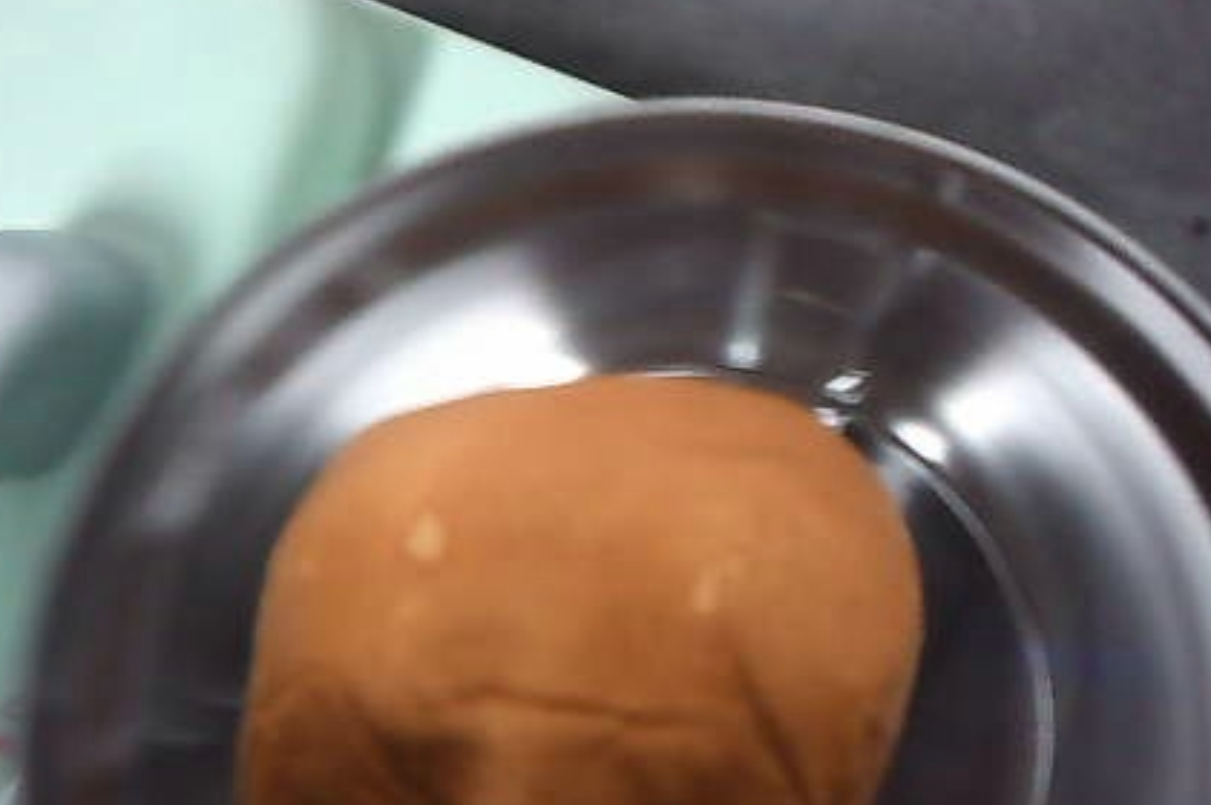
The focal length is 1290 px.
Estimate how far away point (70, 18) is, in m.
0.201
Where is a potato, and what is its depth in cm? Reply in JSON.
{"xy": [582, 774], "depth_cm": 7.5}
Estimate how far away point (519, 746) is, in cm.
7.5
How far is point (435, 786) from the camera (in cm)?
7.6
